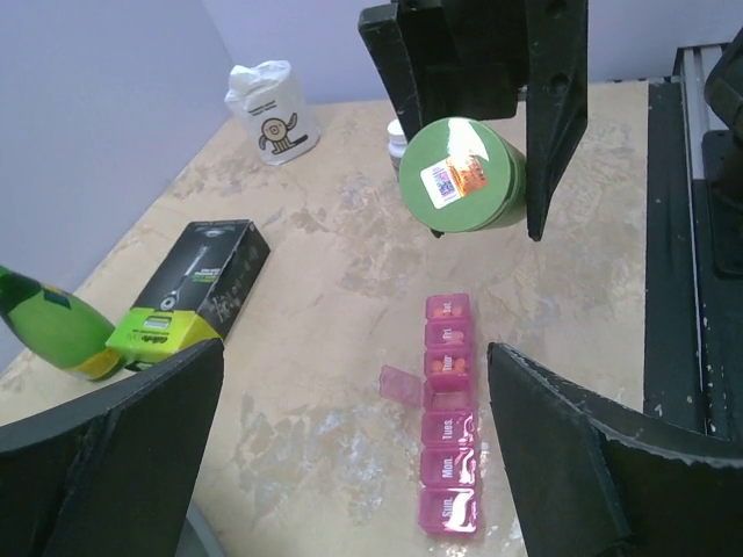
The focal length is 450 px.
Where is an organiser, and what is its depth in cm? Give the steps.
Pixel: (447, 395)
Opposite edges: (425, 326), (434, 534)
Size in pixels = sqrt((434 - 425)^2 + (534 - 326)^2) = 208 px
Real size: about 16.7 cm
Depth = focal length * real size / size in pixels = 450 * 16.7 / 208 = 36.1 cm
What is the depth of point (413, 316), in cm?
44.5
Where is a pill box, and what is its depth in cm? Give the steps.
Pixel: (447, 511)
Opposite edges: (419, 510), (477, 512)
Size in pixels = sqrt((477 - 419)^2 + (512 - 510)^2) = 58 px
Real size: about 3.9 cm
Depth = focal length * real size / size in pixels = 450 * 3.9 / 58 = 30.3 cm
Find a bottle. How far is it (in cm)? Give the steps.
Pixel: (50, 319)
Opposite edges: (37, 354), (74, 296)
Size in pixels = sqrt((74 - 37)^2 + (354 - 296)^2) = 69 px
Real size: about 6.6 cm
Depth = focal length * real size / size in pixels = 450 * 6.6 / 69 = 43.0 cm
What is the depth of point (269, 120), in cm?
65.1
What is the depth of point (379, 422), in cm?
38.3
